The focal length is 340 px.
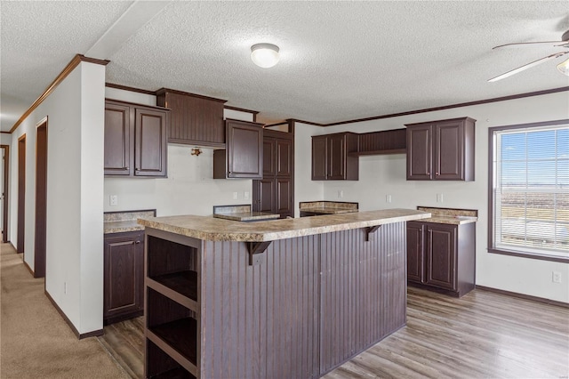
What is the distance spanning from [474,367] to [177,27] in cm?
334

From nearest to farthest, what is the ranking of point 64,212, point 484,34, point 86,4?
point 86,4, point 484,34, point 64,212

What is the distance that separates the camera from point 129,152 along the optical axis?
365cm

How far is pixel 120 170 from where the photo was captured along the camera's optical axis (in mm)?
3594

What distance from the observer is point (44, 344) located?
9.61ft

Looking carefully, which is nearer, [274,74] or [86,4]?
[86,4]

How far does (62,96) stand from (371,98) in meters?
3.60

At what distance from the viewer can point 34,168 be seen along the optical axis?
4.82m

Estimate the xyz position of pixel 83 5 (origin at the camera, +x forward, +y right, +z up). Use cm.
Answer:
(216, -127, 116)

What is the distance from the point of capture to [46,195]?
4078 mm

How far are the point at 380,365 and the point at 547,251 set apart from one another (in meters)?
2.96

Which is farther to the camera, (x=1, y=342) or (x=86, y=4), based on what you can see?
(x=1, y=342)

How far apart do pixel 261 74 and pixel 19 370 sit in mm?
3238

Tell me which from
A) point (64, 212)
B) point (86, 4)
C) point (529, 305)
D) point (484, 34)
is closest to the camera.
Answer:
point (86, 4)

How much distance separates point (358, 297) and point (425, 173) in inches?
104

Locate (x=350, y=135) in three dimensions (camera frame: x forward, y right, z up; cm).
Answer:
(586, 113, 92)

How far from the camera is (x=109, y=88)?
3979 millimetres

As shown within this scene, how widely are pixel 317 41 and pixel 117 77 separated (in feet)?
7.49

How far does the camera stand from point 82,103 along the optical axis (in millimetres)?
2990

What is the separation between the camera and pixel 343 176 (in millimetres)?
5863

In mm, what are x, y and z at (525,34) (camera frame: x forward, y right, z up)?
(2572, 1811, 1164)

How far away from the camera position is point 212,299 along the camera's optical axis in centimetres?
185
